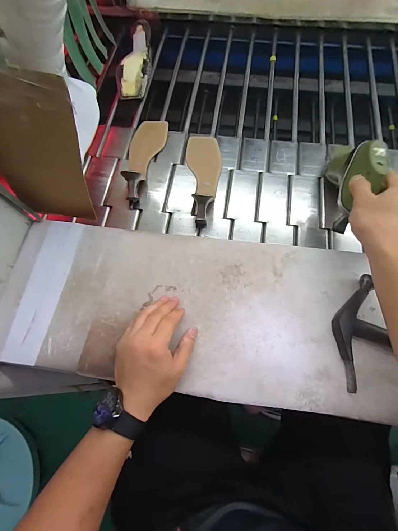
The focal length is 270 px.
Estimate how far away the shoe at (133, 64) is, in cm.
68.8
